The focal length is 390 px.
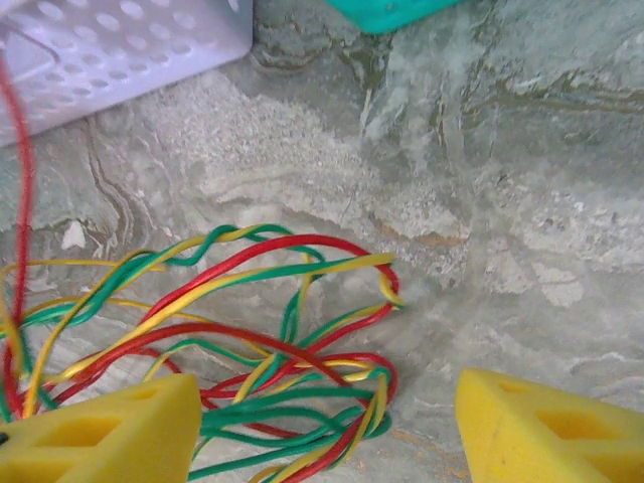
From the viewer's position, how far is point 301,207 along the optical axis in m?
0.176

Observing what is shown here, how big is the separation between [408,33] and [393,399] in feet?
0.498

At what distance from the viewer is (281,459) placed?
152mm

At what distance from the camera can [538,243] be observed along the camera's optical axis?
0.441 feet

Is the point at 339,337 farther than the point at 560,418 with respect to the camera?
Yes

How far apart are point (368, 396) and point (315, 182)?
91 millimetres

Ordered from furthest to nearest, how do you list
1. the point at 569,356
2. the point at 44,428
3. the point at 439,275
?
the point at 439,275, the point at 569,356, the point at 44,428

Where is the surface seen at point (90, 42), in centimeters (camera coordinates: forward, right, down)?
(18.2, -10.9, -9.3)

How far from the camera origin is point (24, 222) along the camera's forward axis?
0.836ft

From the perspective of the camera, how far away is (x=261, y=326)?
0.565ft

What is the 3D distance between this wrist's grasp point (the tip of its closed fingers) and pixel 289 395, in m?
0.054

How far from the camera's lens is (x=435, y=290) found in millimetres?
145

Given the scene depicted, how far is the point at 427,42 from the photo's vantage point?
166mm

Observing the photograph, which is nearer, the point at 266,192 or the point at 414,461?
the point at 414,461

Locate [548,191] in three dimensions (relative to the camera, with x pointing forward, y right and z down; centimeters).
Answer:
(13.6, 7.9, -1.8)

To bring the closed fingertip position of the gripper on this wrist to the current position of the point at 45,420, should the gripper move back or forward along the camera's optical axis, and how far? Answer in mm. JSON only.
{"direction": "back", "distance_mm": 23}

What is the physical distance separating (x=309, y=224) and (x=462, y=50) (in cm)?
9.5

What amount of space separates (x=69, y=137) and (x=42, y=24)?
109 millimetres

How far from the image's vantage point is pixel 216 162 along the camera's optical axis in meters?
0.202

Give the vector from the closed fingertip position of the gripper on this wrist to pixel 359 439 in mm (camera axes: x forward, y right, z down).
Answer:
(44, 12, 34)

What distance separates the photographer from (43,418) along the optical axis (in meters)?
0.071

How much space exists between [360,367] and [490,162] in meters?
0.091

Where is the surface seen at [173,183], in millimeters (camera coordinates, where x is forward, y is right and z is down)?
(211, -81, -31)

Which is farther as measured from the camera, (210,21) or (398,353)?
(210,21)

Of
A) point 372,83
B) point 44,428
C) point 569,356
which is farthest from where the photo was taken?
point 372,83

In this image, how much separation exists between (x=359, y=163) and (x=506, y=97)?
2.42 inches

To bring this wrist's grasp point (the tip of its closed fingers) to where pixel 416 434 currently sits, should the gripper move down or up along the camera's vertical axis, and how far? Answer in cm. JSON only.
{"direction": "down", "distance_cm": 3.3}
